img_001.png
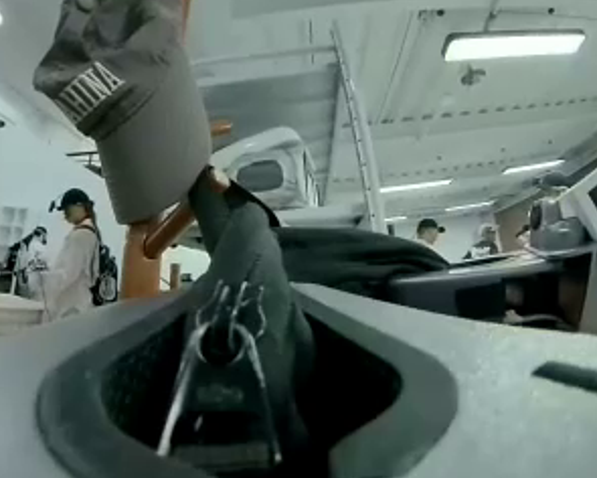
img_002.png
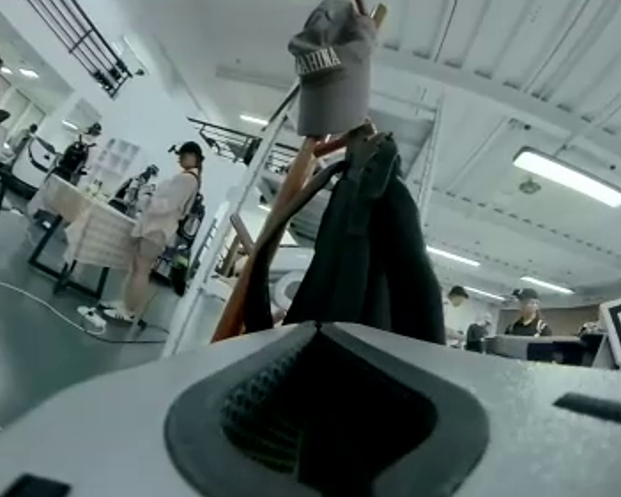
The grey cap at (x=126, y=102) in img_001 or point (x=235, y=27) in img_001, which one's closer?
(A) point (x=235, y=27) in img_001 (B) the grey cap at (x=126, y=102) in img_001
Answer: B
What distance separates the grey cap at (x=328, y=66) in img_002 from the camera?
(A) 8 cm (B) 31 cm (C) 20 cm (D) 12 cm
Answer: B
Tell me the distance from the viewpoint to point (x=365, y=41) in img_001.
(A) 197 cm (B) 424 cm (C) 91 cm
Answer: A
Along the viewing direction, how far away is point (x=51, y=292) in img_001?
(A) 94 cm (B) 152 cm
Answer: B
